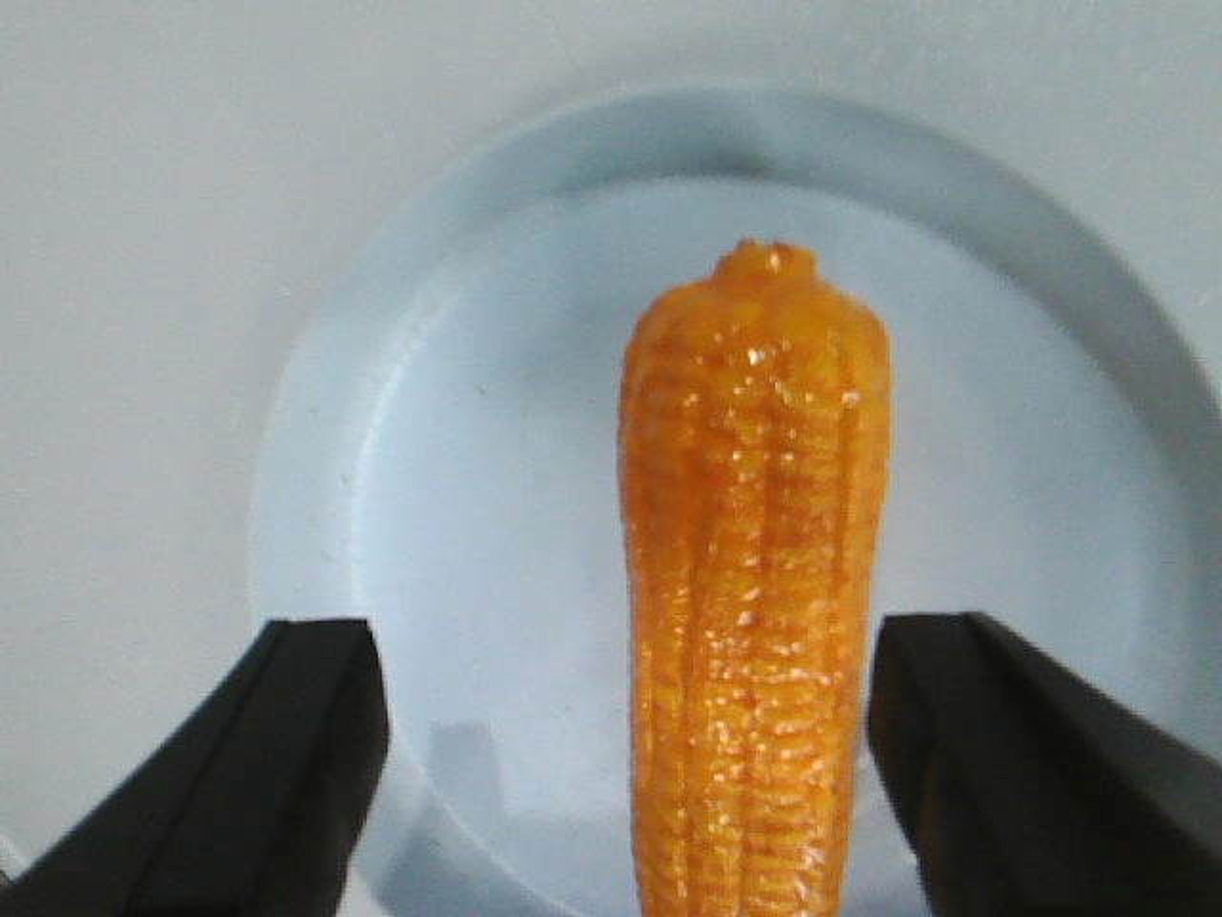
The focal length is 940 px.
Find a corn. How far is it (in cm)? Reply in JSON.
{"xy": [757, 373], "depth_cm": 13.6}
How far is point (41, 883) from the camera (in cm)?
6.9
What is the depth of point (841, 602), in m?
0.144
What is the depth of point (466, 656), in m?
0.203
